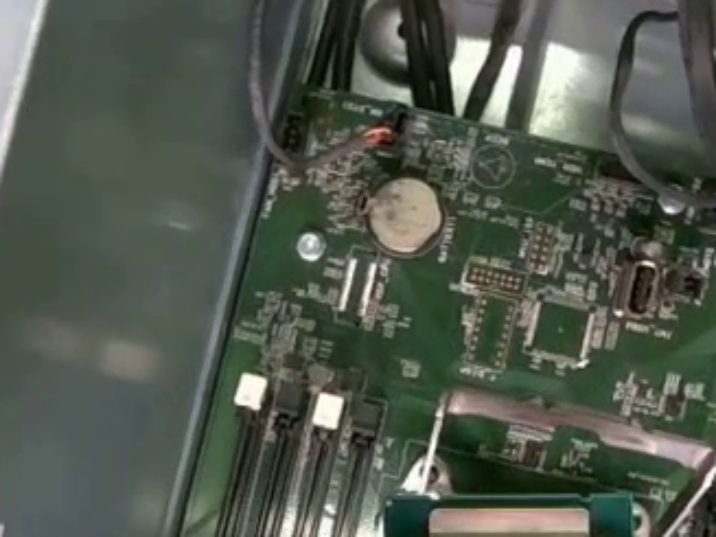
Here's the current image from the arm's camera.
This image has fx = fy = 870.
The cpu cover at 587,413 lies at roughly 23.3 cm from the camera.
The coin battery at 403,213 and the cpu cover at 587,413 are 7.4 cm apart.
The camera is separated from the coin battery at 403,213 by 23.4 cm.
